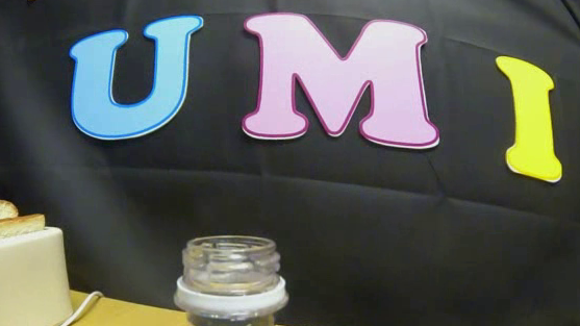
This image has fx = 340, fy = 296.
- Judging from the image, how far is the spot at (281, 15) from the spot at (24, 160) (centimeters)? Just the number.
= 66.8
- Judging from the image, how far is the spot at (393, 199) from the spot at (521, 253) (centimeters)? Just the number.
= 30.7
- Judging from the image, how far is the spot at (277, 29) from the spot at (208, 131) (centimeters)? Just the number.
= 27.2
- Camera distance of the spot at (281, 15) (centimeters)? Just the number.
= 63.4
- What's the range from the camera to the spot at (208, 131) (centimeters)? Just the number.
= 60.5
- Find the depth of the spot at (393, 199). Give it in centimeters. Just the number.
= 57.1
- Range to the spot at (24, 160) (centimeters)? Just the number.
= 62.4
